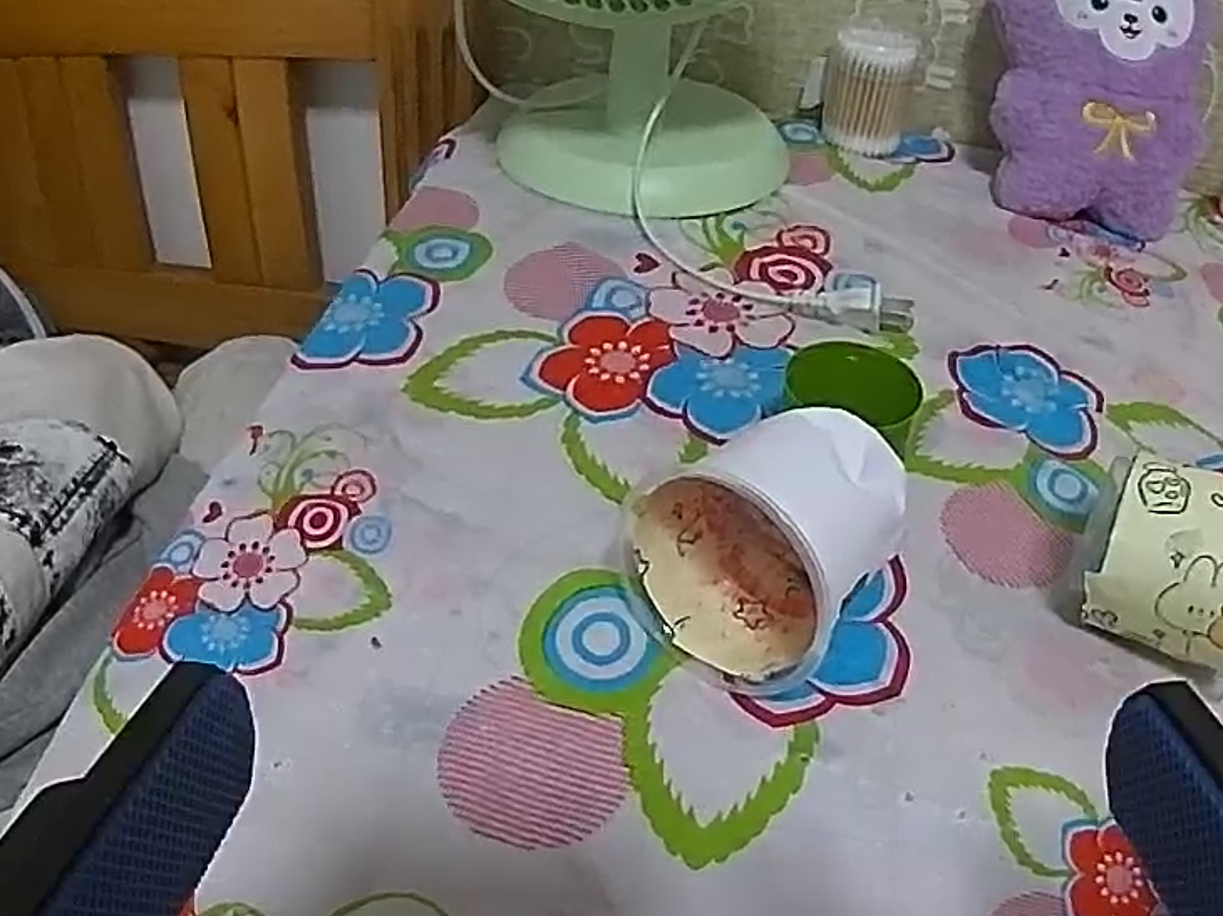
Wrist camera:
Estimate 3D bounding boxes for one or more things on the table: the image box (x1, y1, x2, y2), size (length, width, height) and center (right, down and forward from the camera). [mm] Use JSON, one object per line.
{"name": "white paper cup", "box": [628, 407, 906, 682], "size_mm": [76, 61, 71], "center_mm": [50, 23, 325]}

